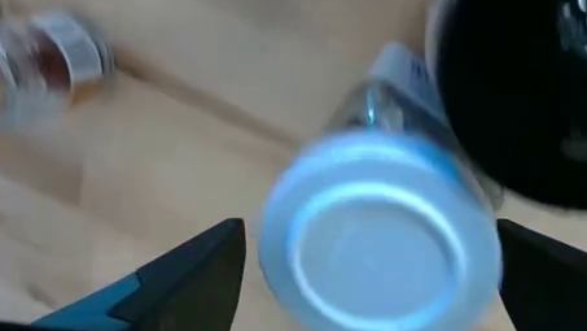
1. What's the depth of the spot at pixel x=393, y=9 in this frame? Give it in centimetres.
15.6 centimetres.
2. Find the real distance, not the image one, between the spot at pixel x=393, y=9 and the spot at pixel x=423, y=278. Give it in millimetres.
117 millimetres.
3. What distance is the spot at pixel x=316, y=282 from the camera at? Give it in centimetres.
7.7 centimetres.
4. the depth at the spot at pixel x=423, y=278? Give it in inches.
2.7 inches.
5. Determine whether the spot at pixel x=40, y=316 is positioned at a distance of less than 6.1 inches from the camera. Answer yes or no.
No.
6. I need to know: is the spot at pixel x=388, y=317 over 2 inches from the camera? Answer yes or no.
Yes.
